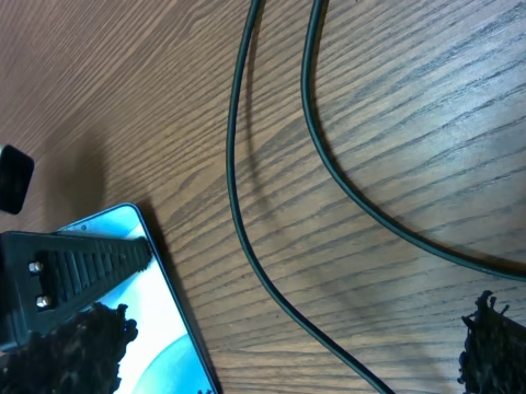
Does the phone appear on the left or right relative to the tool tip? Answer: left
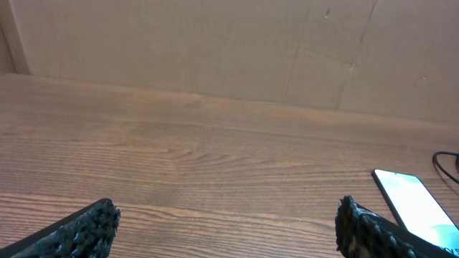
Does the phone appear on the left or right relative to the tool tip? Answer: right
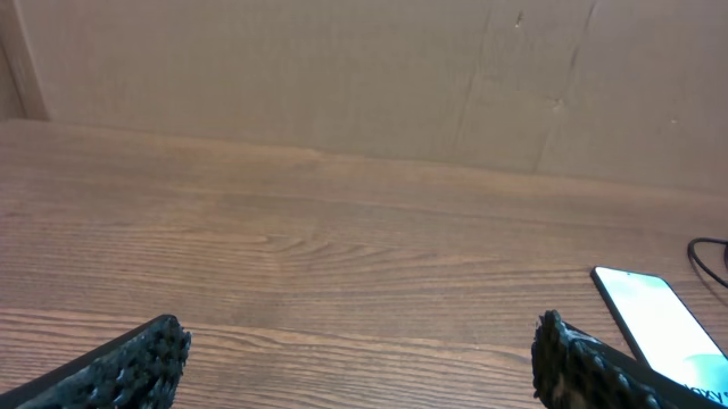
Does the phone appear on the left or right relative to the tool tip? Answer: right
